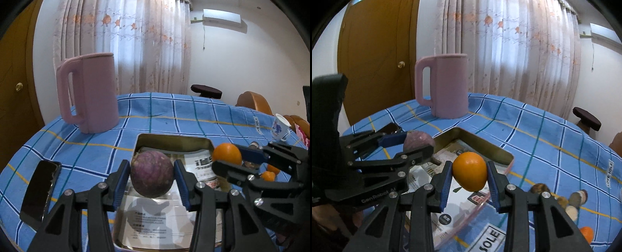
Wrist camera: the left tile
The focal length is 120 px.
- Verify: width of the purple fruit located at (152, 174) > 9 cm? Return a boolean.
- false
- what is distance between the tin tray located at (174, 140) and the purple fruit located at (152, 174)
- approx 14.5 cm
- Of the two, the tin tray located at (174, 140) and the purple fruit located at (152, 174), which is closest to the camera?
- The purple fruit, it seems.
